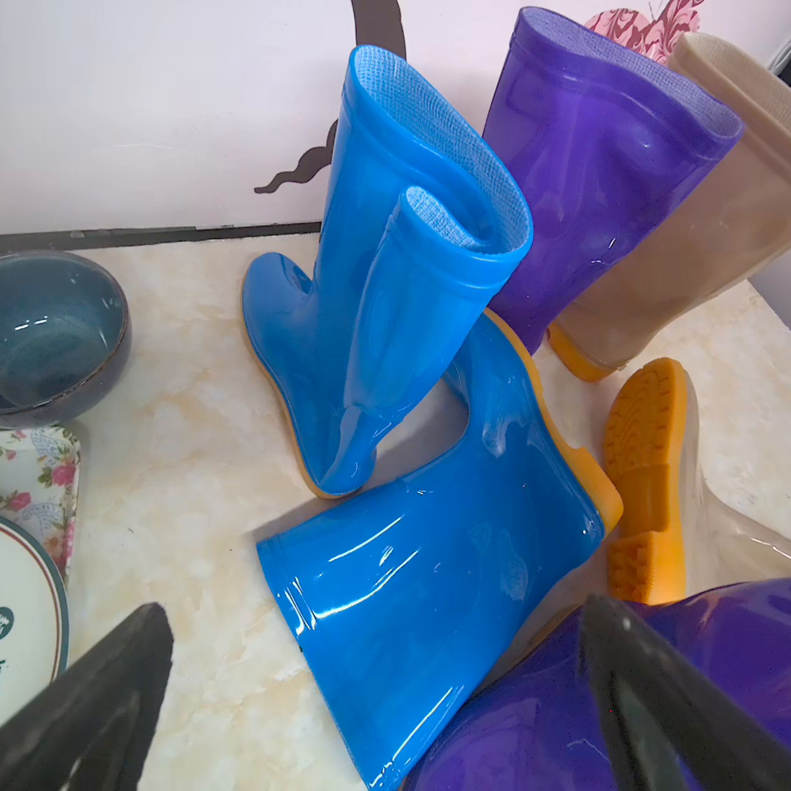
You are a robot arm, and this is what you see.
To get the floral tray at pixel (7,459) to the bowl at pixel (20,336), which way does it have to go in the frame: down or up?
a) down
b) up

b

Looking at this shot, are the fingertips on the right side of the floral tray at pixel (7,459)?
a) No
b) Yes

b

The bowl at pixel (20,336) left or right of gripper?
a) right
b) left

b

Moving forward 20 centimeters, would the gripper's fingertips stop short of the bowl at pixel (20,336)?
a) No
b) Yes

b

